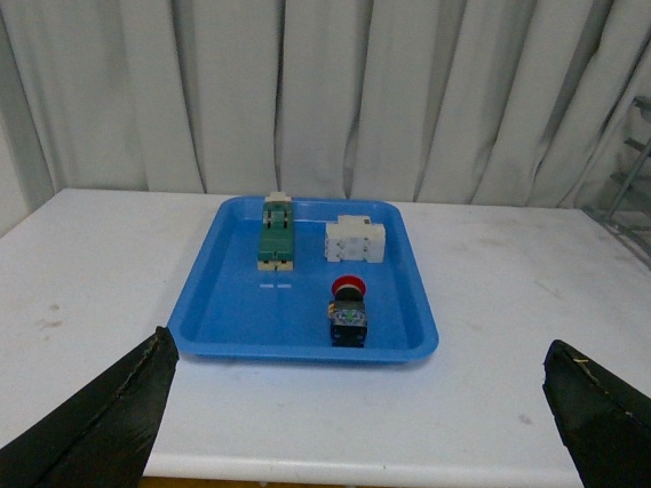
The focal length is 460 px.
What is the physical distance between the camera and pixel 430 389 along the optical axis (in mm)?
431

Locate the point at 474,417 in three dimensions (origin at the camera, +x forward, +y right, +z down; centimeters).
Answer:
(40.6, 13.1, 15.3)

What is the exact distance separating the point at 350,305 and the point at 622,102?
50.6cm

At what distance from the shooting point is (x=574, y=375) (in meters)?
0.090

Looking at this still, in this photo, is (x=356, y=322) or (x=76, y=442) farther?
(x=356, y=322)

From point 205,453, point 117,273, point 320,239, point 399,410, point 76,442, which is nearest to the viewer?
point 76,442

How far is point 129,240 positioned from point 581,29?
26.29 inches

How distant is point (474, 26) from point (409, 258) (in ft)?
1.038

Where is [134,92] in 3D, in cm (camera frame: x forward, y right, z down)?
(65.3, -27.9, -22.2)

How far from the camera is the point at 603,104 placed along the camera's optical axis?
0.655m

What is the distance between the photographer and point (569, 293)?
0.575 metres

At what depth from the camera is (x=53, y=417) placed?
7.0 centimetres

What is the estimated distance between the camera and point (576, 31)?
1.950ft

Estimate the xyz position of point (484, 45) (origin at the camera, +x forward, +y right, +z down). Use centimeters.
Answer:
(61.4, 21.3, -26.7)

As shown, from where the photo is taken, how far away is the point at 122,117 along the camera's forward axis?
0.683 meters

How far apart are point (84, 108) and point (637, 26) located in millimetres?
774

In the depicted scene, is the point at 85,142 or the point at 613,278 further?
the point at 85,142

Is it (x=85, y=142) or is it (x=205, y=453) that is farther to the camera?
(x=85, y=142)

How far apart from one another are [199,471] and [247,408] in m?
0.064

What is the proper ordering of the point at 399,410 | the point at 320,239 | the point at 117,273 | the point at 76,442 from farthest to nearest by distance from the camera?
the point at 320,239 > the point at 117,273 > the point at 399,410 > the point at 76,442

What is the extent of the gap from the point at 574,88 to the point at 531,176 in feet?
0.457

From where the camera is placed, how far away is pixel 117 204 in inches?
28.64

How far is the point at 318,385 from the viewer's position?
42.9cm
